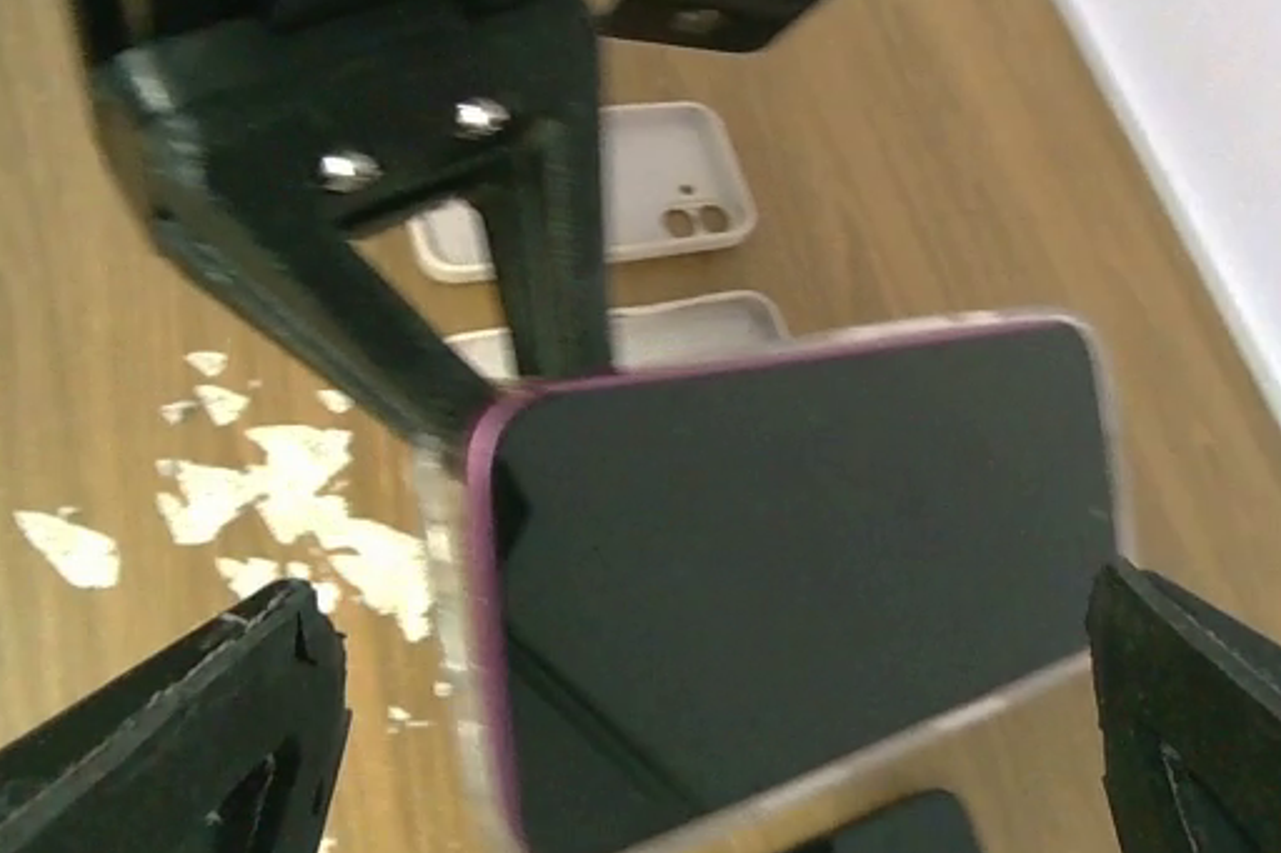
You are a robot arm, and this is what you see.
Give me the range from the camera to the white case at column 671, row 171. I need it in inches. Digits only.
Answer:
18.0
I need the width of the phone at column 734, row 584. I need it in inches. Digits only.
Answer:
2.9
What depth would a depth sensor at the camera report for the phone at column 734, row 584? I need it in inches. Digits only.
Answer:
6.2
